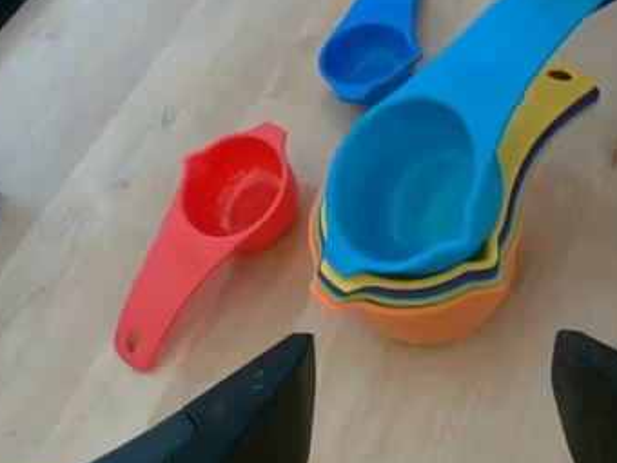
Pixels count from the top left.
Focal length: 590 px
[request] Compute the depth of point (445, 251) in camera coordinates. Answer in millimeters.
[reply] Maybe 205 mm.
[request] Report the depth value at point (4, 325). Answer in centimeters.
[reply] About 34.8 cm.
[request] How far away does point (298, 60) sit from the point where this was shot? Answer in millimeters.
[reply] 380 mm.
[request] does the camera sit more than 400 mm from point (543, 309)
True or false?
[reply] false
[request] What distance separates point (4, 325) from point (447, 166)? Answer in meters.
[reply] Looks like 0.266 m.
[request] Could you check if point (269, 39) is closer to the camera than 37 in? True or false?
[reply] true
